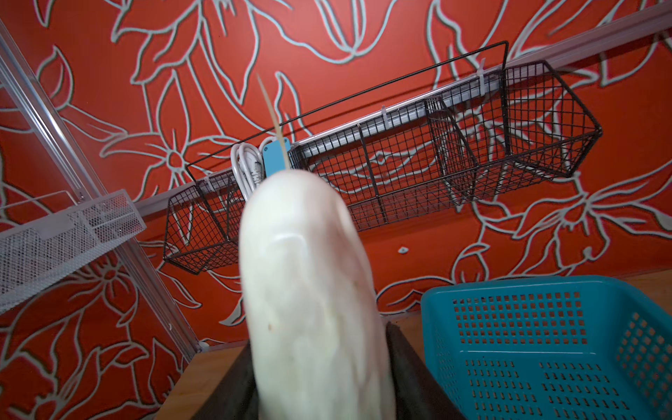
Input: Is pixel column 364, row 39 nearer the camera than pixel column 300, row 289, or is it the reverse?
Output: Pixel column 300, row 289.
Input: Is pixel column 339, row 101 nearer the camera than pixel column 380, row 186, or is it the reverse?
Output: Pixel column 339, row 101.
Input: So is pixel column 559, row 215 further from the camera than 30cm, would you say? Reply YES or NO.
Output: YES.
Input: From where this photo was taken, how far away is pixel column 171, row 159?
Output: 49.9cm.
Input: Would you say pixel column 418, row 335 sits under 30cm away from the camera? Reply YES or NO.
Output: NO.
